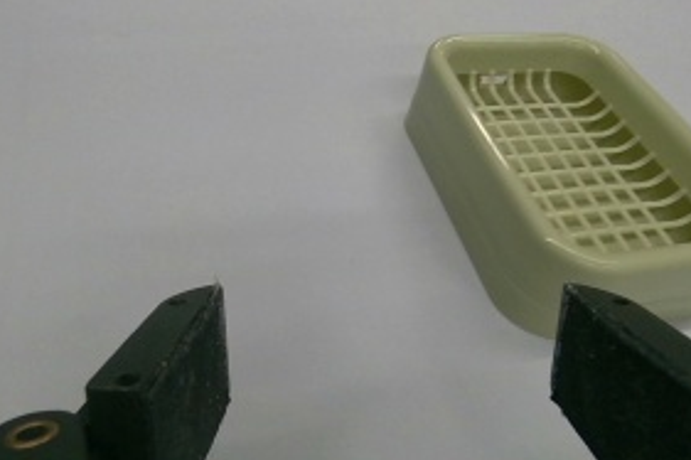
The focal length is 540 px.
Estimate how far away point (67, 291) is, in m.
0.156
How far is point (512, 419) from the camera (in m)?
0.149
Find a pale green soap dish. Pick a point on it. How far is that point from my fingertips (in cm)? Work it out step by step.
Where the fingertips would meet: at (382, 326), depth ≈ 11.4 cm
Pale green soap dish: at (591, 195), depth ≈ 18.5 cm
Ahead = object depth - fingertip depth = 18.5 - 11.4 = 7.1 cm
Right of the fingertips ≈ 7.9 cm
Down from the fingertips ≈ -4.1 cm
Straight-line distance = √(ahead² + right² + down²) = √(7.1² + 7.9² + (-4.1)²) = 11.4 cm
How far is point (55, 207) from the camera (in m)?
0.174
